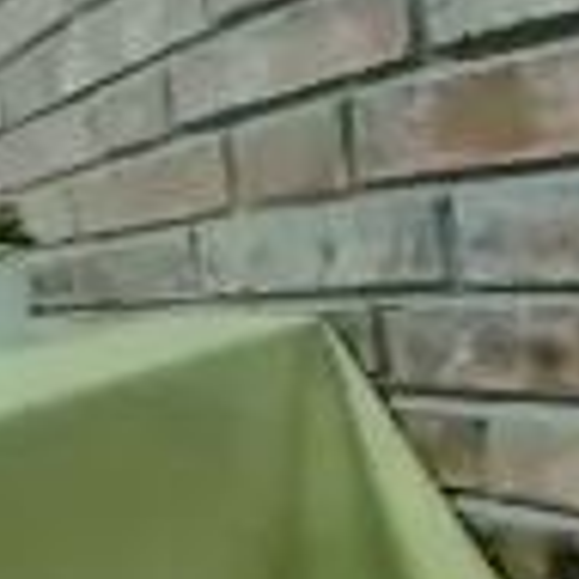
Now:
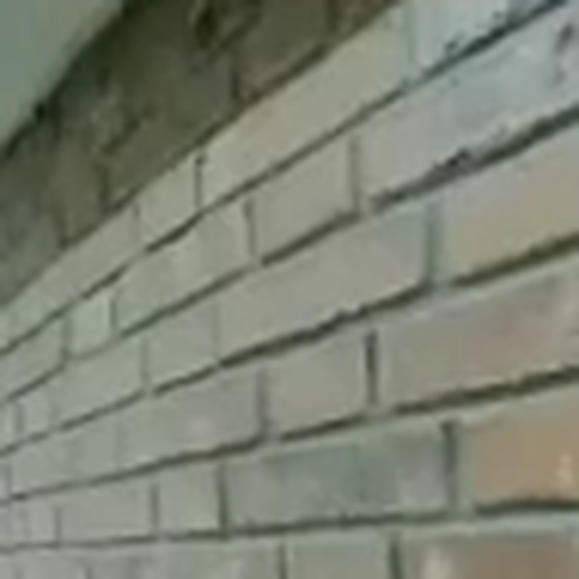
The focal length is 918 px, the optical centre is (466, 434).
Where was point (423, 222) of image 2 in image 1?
out of view
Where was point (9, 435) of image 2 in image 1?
out of view
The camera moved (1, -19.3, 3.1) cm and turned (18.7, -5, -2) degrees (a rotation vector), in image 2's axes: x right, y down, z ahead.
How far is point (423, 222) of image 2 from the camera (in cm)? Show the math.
Match in image 1: out of view, so can't triangulate
Depth by eye ≈ 48.2 cm
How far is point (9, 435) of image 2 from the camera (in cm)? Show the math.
Match in image 1: out of view, so can't triangulate
Depth by eye ≈ 102.9 cm
